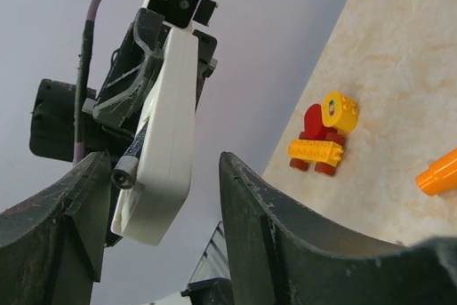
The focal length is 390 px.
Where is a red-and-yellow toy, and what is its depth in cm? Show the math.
Location: (332, 117)
Opposite edges: (304, 124), (345, 143)
Size in pixels = sqrt((345 - 304)^2 + (143 - 124)^2) = 45 px
Real size ≈ 6.8 cm
Depth = focal length * real size / size in pixels = 390 * 6.8 / 45 = 58.9 cm
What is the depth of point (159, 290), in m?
0.786
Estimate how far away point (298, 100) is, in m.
0.796
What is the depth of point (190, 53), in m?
0.220
